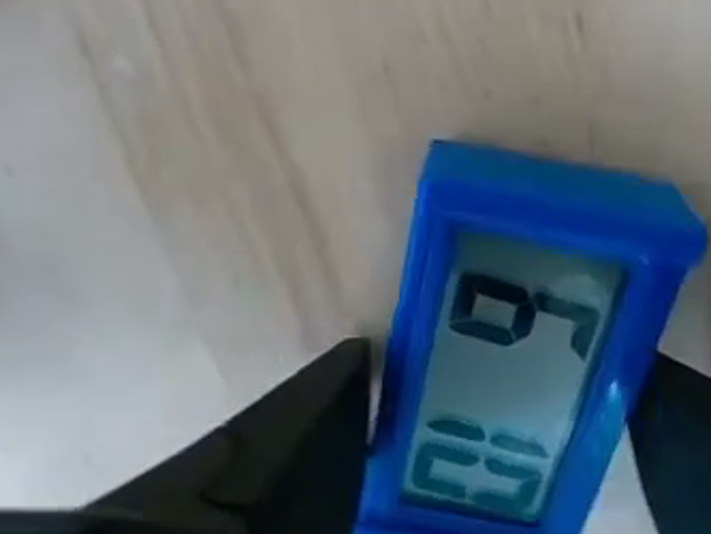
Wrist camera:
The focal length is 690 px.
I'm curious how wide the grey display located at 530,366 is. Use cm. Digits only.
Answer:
2.0
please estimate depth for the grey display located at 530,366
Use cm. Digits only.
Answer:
8.6
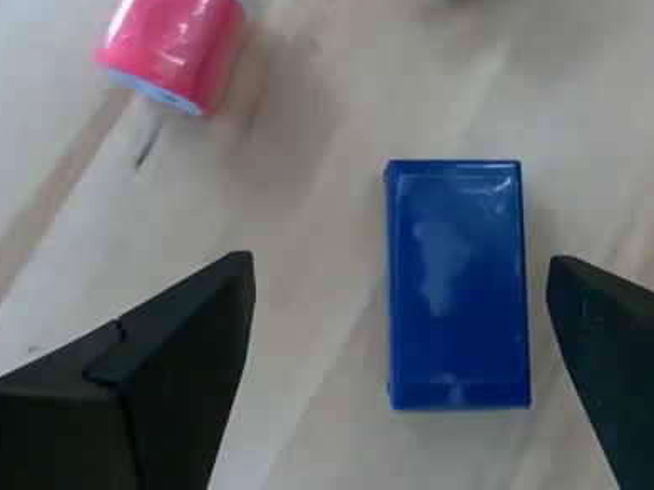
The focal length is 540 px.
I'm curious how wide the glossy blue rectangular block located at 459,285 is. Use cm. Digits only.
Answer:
3.2
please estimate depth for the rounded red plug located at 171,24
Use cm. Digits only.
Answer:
12.5
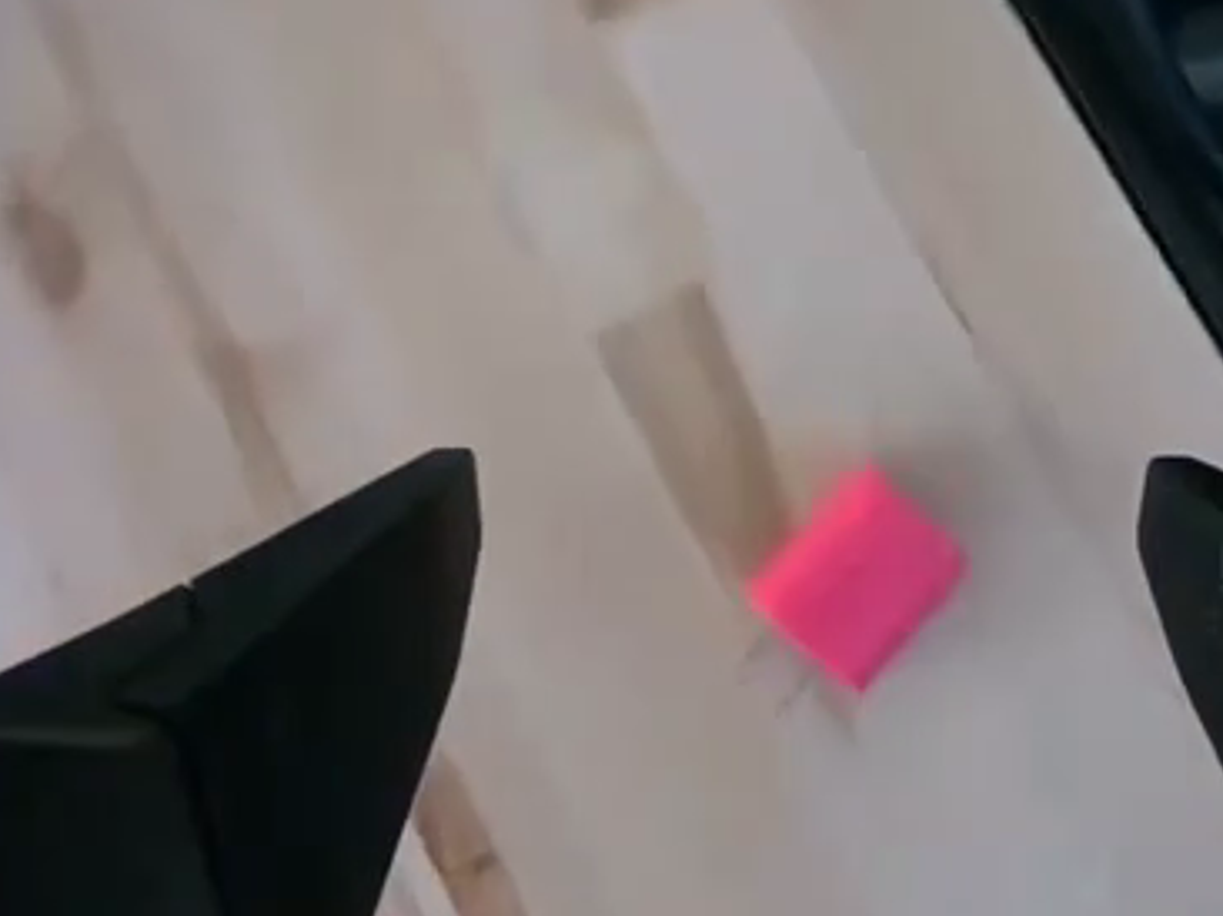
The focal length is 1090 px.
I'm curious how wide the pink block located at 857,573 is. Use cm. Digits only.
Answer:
4.1
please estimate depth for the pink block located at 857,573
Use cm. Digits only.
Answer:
23.5
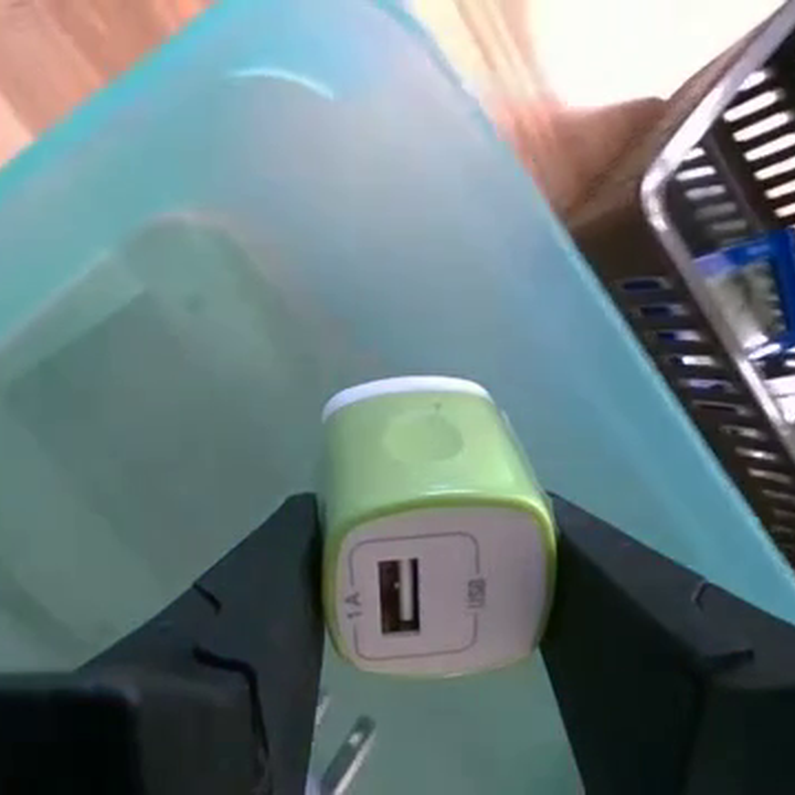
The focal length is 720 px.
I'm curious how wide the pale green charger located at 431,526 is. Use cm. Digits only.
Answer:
2.8
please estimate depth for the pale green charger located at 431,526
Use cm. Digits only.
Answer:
8.5
